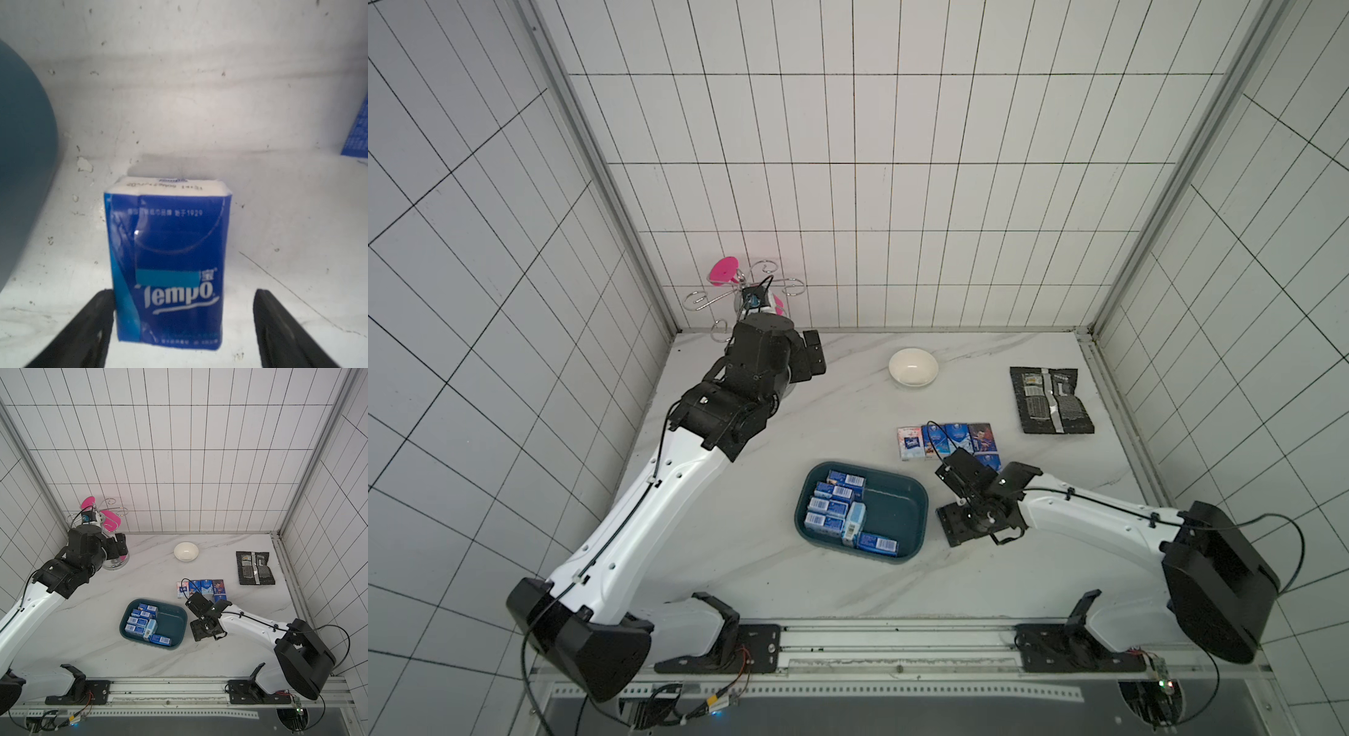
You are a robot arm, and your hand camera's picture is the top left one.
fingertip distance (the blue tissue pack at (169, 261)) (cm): 2.6
